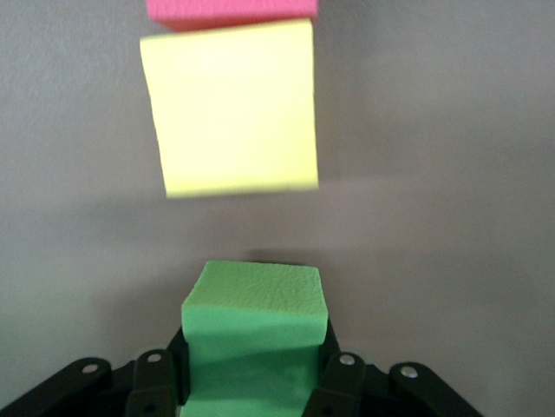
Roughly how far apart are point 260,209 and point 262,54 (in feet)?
0.301

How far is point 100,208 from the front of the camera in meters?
0.203

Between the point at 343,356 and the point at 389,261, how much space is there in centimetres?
10.1

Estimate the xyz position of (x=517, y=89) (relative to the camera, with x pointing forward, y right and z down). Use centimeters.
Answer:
(17.0, 12.1, -6.2)

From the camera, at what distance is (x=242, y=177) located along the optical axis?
147mm

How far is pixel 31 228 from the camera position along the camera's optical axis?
21.1 cm

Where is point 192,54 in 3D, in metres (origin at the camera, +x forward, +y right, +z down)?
(0.129, -0.034, -0.061)

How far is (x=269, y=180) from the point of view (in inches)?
5.77

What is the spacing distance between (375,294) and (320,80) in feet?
0.437

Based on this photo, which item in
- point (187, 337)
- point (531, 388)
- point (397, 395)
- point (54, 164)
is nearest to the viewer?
point (397, 395)

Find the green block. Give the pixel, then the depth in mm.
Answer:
(252,334), 123 mm

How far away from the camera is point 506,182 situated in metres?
0.185

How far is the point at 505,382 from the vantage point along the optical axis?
23.1 centimetres

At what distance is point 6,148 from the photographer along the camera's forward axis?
19.4cm

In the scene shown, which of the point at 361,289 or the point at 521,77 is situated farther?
the point at 361,289

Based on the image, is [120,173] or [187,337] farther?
[120,173]

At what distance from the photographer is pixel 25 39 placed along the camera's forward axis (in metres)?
0.174

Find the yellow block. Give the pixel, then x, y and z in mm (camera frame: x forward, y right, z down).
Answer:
(231, 107), at (136, -20, -42)

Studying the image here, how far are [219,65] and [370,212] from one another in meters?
0.115
